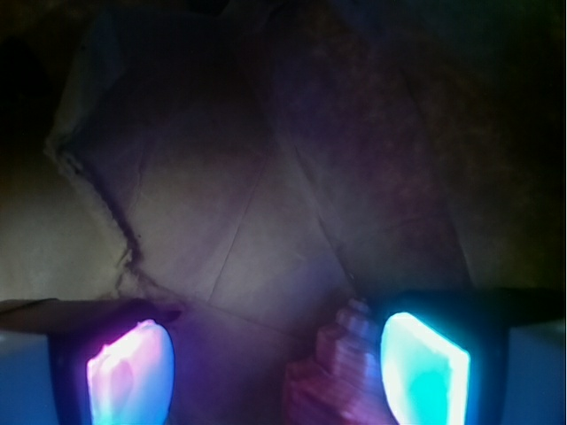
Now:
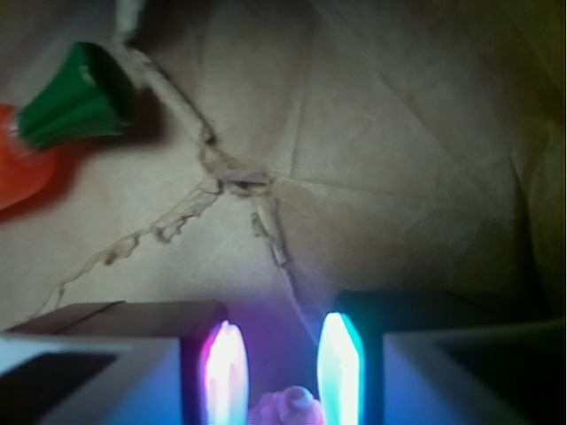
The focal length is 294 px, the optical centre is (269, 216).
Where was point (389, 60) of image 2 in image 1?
[328, 207]
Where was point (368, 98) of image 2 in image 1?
[301, 239]
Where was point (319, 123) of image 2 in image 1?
[250, 253]
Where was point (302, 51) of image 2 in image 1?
[248, 177]
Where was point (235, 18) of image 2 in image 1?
[188, 125]
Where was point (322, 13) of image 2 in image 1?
[276, 143]
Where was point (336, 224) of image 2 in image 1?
[245, 359]
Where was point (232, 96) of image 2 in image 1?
[167, 208]
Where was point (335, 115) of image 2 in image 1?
[267, 248]
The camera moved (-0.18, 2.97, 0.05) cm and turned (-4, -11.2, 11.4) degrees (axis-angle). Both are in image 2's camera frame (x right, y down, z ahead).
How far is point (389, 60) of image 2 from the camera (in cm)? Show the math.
Match in image 1: (328, 207)
Lens distortion: small
Corrected for the turn = (328, 207) rotated by (4, 11.2, -11.4) degrees = (386, 167)
Disparity in y = 167 - 60 = 107 px
Pixels from centre = 167 - 216 = -49 px
Depth = (focal length × move down - pixels from centre × move ahead) / disparity = (294 × 2.97 - (-49) × 0.05) / 107 = (873.18 - (-2.45)) / 107 = 875.63 / 107 = 8.2 cm
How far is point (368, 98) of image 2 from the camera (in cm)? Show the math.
Match in image 1: (301, 239)
Lens distortion: small
Corrected for the turn = (301, 239) rotated by (4, 11.2, -11.4) degrees = (363, 206)
Disparity in y = 206 - 98 = 108 px
Pixels from centre = 206 - 216 = -10 px
Depth = (focal length × move down - pixels from centre × move ahead) / disparity = (294 × 2.97 - (-10) × 0.05) / 108 = (873.18 - (-0.5)) / 108 = 873.68 / 108 = 8.1 cm
